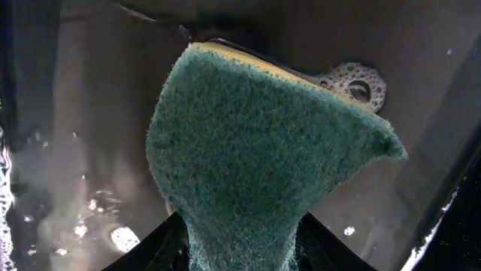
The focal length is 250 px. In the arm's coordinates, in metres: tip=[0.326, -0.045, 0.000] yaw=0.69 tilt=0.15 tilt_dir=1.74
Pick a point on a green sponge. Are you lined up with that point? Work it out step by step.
Green sponge: pixel (263, 135)
Spot straight below the gripper: (240, 222)
Error right in the image ≈ 0.005 m
Error up in the image ≈ 0.040 m
Image right, in the arm's axes = (cos(yaw), sin(yaw)) = (cos(0.69), sin(0.69)) = (0.771, 0.637)
Image up, in the arm's axes = (-sin(yaw), cos(yaw)) = (-0.637, 0.771)
Move = error right * image right + error up * image up = 0.005 * (0.771, 0.637) + 0.040 * (-0.637, 0.771) = (-0.022, 0.034) m
Target = tip + move = (0.326, -0.045) + (-0.022, 0.034) = (0.304, -0.011) m
Distance to move = sqrt((-0.022)^2 + 0.034^2) = 0.040 m
Lined up (within 0.02 m)? 0.040 >= 0.02, so no
